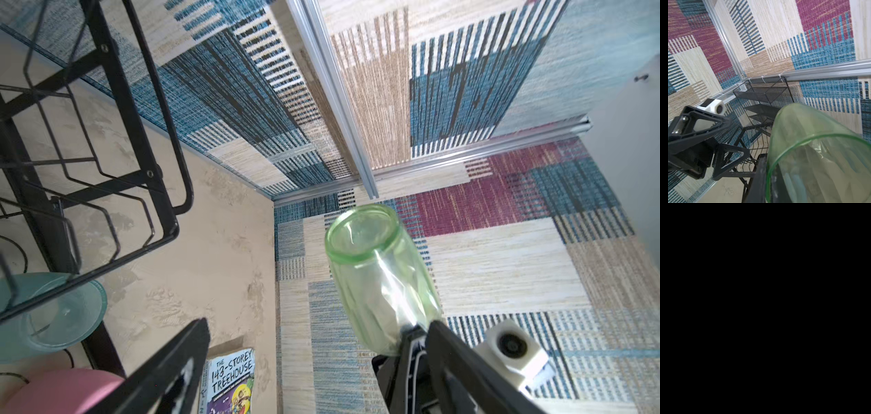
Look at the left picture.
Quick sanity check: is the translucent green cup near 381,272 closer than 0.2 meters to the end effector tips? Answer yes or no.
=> yes
